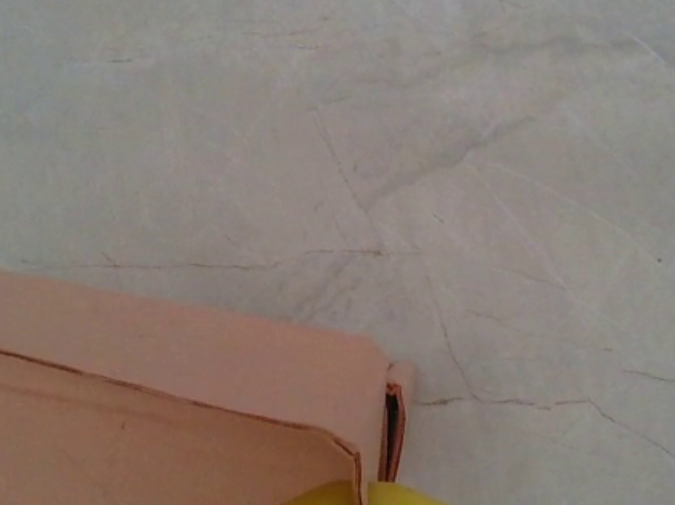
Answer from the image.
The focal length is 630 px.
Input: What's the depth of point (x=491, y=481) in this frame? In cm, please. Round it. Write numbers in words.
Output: Nineteen centimetres.
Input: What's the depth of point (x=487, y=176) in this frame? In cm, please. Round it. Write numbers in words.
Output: Twenty-one centimetres.
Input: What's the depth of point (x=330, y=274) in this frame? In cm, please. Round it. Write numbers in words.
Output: Twenty-two centimetres.
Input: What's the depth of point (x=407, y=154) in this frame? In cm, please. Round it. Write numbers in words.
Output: Twenty-two centimetres.
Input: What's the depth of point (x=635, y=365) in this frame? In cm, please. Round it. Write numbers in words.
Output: Nineteen centimetres.
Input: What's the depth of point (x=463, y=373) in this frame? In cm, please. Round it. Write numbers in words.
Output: Twenty centimetres.
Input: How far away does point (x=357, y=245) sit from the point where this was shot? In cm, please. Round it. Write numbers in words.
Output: Twenty-two centimetres.
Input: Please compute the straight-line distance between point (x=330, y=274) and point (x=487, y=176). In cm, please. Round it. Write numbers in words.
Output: Six centimetres.
